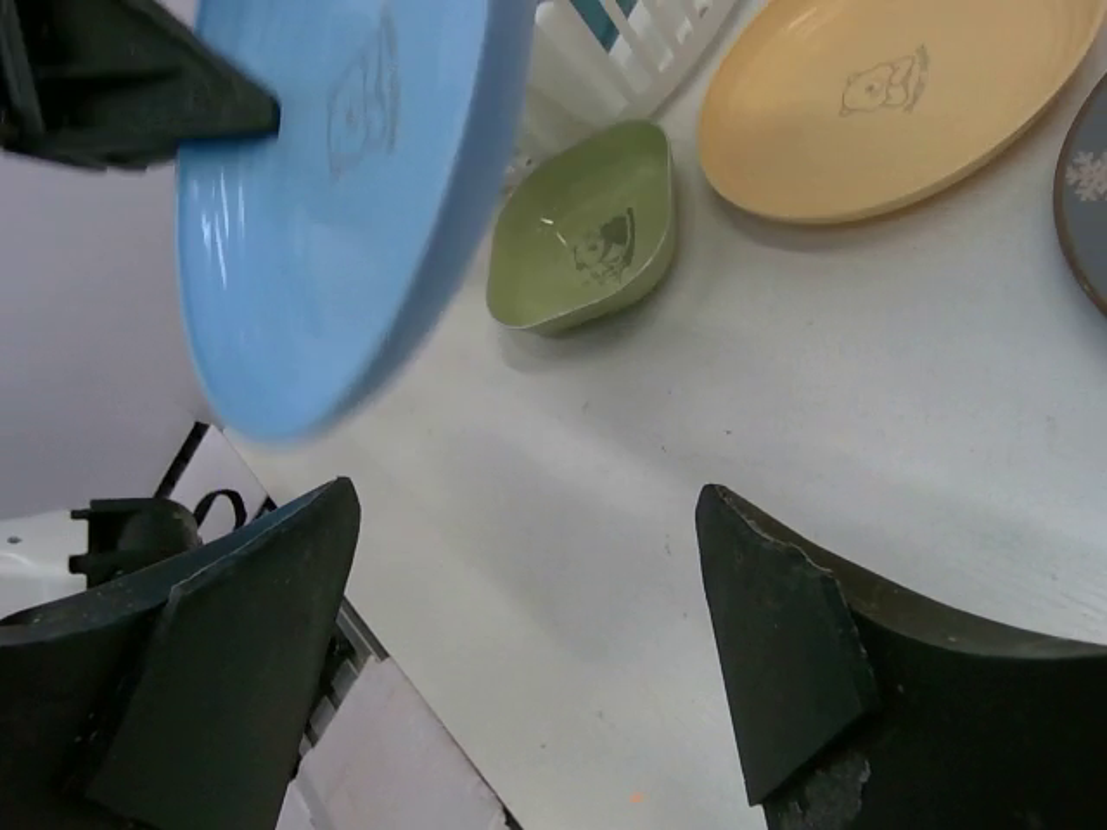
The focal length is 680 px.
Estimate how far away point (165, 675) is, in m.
0.077
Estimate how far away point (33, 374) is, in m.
0.650
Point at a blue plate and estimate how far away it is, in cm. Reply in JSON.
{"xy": [331, 192], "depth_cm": 20.8}
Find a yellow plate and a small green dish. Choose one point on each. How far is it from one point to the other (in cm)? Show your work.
Yellow plate: at (883, 104), depth ~ 36.2 cm
Small green dish: at (580, 234), depth ~ 47.9 cm
Gap in the image plane ~ 16.4 cm
Depth gap = 47.9 - 36.2 = 11.7 cm
Straight-line distance = sqrt(gap in the image plane**2 + depth gap**2) = sqrt(16.4**2 + 11.7**2) = 20.1 cm
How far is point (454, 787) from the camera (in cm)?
36.8
